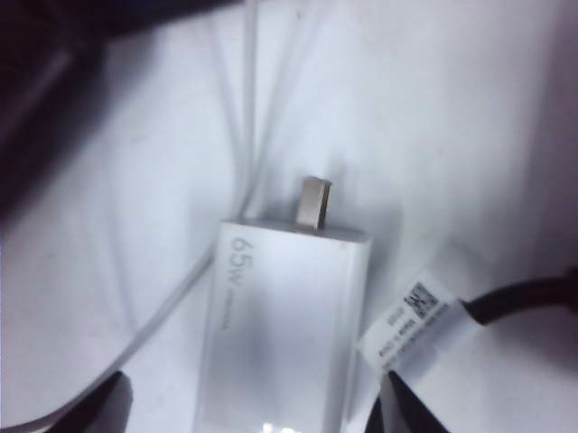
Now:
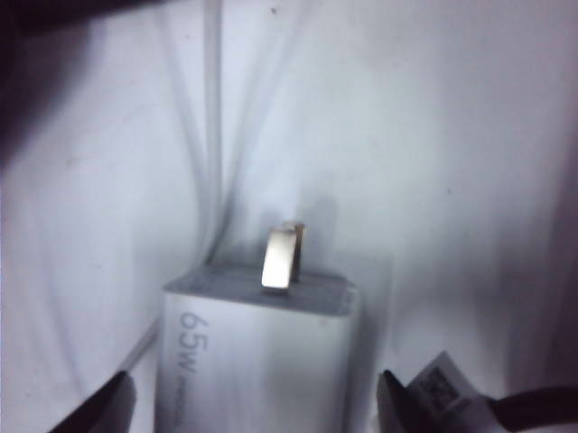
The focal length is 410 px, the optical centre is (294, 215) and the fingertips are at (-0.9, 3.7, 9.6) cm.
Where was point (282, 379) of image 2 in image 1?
[309, 291]
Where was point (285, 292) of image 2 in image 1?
[314, 230]
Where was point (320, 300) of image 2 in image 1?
[341, 235]
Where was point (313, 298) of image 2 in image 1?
[336, 234]
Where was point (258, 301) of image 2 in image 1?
[293, 231]
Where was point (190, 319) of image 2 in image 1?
[239, 243]
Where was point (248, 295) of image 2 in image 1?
[285, 228]
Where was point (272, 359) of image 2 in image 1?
[301, 275]
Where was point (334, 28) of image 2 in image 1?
[348, 24]
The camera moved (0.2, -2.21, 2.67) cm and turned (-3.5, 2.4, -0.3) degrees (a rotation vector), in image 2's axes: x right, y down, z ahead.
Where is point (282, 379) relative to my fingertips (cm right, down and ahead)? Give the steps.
In image 1: (309, 291)
Lens distortion: small
With the camera's turn undone = (309, 291) rotated by (3.5, -2.4, 0.3) degrees = (291, 265)
Disparity in y = 265 - 379 = -114 px
Pixels from centre = 265 - 215 = 50 px
Depth = (focal length × move down - pixels from centre × move ahead) / disparity = (410 × (-2.21) - 50 × 2.67) / (-114) = (-906.1 - 133.5) / (-114) = -1039.6 / (-114) = 9.1 cm
Right of the camera = (x - centre x) × depth / focal length = (282 - 294) × 9.1 / 410 = -0.3 cm
Down from the camera = (y - centre y) × depth / focal length = (379 - 215) × 9.1 / 410 = 3.6 cm
Offset = (right, down, depth) - fingertips = (-0.3, 3.6, 9.1) - (-0.9, 3.7, 9.6) = (0.6, -0.1, -0.5) cm
Between the fingers? yes
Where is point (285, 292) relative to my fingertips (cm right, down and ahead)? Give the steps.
In image 1: (314, 230)
Lens distortion: small
With the camera's turn undone = (314, 230) rotated by (3.5, -2.4, 0.3) degrees = (297, 205)
Disparity in y = 205 - 292 = -87 px
Pixels from centre = 205 - 215 = -10 px
Depth = (focal length × move down - pixels from centre × move ahead) / disparity = (410 × (-2.21) - (-10) × 2.67) / (-87) = (-906.1 - (-26.7)) / (-87) = -879.4 / (-87) = 10.1 cm
Right of the camera = (x - centre x) × depth / focal length = (285 - 294) × 10.1 / 410 = -0.2 cm
Down from the camera = (y - centre y) × depth / focal length = (292 - 215) × 10.1 / 410 = 1.9 cm
Offset = (right, down, depth) - fingertips = (-0.2, 1.9, 10.1) - (-0.9, 3.7, 9.6) = (0.7, -1.8, 0.5) cm
Between the fingers? maybe
